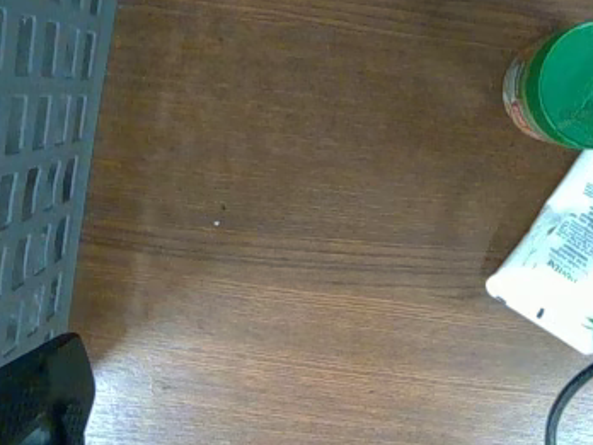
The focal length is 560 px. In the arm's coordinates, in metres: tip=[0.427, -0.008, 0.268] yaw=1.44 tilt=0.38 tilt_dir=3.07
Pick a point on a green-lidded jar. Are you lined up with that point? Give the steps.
Green-lidded jar: pixel (583, 82)
Going straight down, the gripper lands at: (377, 186)
Offset right in the image ≈ 0.103 m
Offset up in the image ≈ 0.063 m
Image right, in the arm's axes = (cos(yaw), sin(yaw)) = (cos(1.44), sin(1.44)) = (0.130, 0.991)
Image up, in the arm's axes = (-sin(yaw), cos(yaw)) = (-0.991, 0.130)
Move = offset right × image right + offset up × image up = 0.103 × (0.130, 0.991) + 0.063 × (-0.991, 0.130) = (-0.049, 0.110) m
Goal = tip + move = (0.427, -0.008) + (-0.049, 0.110) = (0.378, 0.102) m
Length of the move = √((-0.049)² + 0.110²) = 0.120 m
Lined up (within 0.02 m)? 0.120 ≥ 0.02, so no
